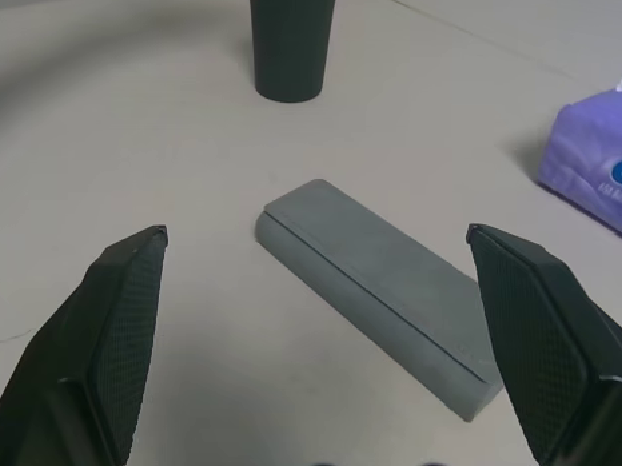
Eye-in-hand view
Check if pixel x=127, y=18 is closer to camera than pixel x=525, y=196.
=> no
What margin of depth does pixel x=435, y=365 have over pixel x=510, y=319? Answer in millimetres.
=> Pixel x=435, y=365 is farther by 146 millimetres.
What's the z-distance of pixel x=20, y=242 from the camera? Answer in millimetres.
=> About 321 millimetres.
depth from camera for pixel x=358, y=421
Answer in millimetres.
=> That's 251 millimetres.
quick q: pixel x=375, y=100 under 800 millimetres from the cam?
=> yes
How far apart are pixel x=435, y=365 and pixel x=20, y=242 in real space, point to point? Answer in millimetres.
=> 258 millimetres or so.
